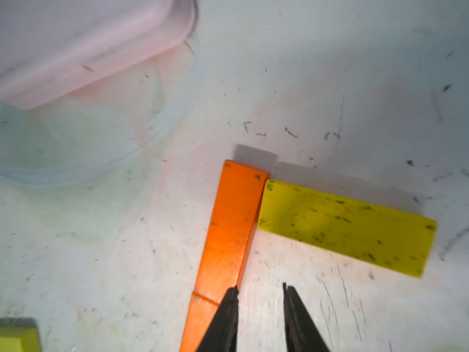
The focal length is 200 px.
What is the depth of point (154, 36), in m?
0.131
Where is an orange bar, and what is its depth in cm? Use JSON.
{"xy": [242, 180], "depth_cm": 12.4}
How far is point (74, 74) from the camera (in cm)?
15.0
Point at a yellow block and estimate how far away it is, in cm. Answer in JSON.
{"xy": [385, 236], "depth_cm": 10.4}
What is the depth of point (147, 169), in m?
0.162
